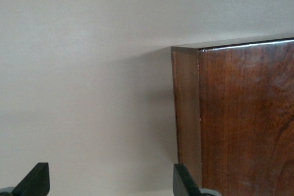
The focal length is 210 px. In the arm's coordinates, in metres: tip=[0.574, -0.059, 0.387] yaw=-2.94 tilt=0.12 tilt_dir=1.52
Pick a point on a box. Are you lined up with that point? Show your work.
Box: pixel (242, 125)
Going straight down, the gripper lands at: (124, 88)
Gap right in the picture: about 0.199 m
Gap up in the picture: about -0.029 m
Picture right, in the arm's axes = (cos(yaw), sin(yaw)) = (cos(-2.94), sin(-2.94)) = (-0.980, -0.200)
Picture up, in the arm's axes = (-sin(yaw), cos(yaw)) = (0.200, -0.980)
Move = gap right * picture right + gap up * picture up = 0.199 * (-0.980, -0.200) + (-0.029) * (0.200, -0.980) = (-0.201, -0.011) m
Target = tip + move = (0.574, -0.059) + (-0.201, -0.011) = (0.373, -0.070) m
Distance to move = sqrt((-0.201)^2 + (-0.011)^2) = 0.201 m
Lined up (within 0.02 m)? 0.201 >= 0.02, so no
